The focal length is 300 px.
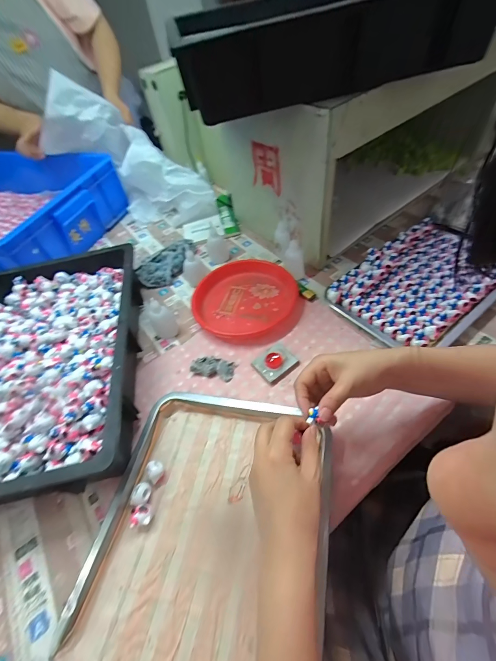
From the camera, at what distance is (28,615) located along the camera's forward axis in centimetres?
33.0

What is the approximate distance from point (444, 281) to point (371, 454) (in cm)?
32.3

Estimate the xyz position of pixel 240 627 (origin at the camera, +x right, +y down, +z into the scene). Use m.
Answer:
(-0.007, 0.305, 0.304)

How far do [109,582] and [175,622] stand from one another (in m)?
0.09

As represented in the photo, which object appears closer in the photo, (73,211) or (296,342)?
(296,342)

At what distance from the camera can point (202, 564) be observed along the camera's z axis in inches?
13.32

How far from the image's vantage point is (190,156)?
837 mm

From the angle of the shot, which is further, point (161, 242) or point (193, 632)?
point (161, 242)

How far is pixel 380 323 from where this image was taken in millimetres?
476

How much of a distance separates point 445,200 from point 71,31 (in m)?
1.16

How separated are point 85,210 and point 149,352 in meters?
0.43

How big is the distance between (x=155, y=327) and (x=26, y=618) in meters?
0.39

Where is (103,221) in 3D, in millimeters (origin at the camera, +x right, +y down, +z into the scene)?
(-382, -288, 783)

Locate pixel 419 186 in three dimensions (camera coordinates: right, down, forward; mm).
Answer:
(417, -350, 719)

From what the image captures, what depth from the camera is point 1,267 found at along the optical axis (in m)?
0.63

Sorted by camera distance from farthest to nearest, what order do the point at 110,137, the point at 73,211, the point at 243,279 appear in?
the point at 110,137 → the point at 73,211 → the point at 243,279

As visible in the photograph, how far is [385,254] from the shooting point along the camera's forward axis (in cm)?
53.0

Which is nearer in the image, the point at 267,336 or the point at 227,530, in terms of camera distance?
the point at 227,530

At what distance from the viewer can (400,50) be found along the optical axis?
0.29 m

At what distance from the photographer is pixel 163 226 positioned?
0.78 metres

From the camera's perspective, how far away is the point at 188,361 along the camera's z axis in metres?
0.51

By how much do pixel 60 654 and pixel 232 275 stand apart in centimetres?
54.7

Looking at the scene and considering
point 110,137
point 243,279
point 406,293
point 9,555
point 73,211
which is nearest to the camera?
point 9,555
